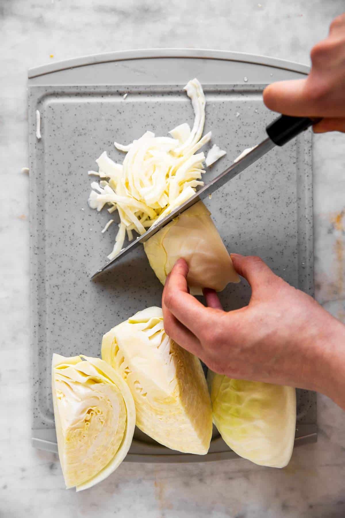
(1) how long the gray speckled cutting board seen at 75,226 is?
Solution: 41.6cm
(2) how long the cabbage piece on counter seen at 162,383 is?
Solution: 13.8cm
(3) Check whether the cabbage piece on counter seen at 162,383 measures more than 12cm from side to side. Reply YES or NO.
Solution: NO
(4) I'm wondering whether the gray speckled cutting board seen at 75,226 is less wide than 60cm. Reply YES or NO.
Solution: YES
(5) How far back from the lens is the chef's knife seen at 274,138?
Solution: 43.8cm
